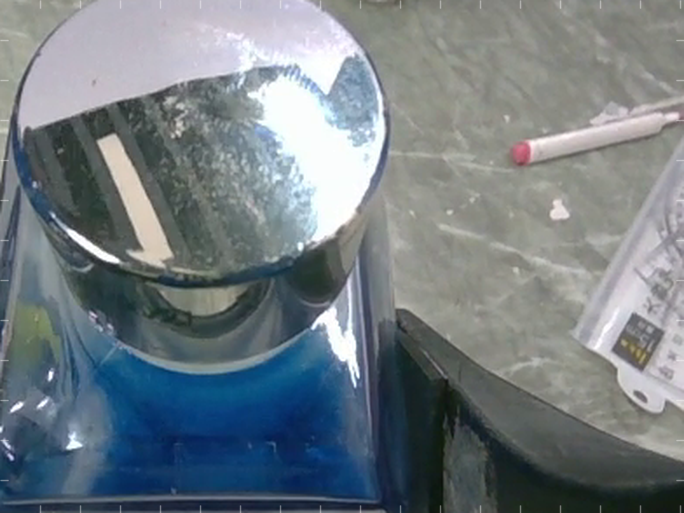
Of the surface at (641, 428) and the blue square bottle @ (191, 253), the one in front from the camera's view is the blue square bottle @ (191, 253).
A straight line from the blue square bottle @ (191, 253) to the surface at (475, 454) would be 1.6 inches long.
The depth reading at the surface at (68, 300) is 3.7 inches.
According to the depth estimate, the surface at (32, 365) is 3.6 inches from the camera.
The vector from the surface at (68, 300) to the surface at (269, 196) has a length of 1.4 inches.
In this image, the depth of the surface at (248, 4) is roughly 3.3 inches.
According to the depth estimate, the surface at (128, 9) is 3.3 inches from the camera.
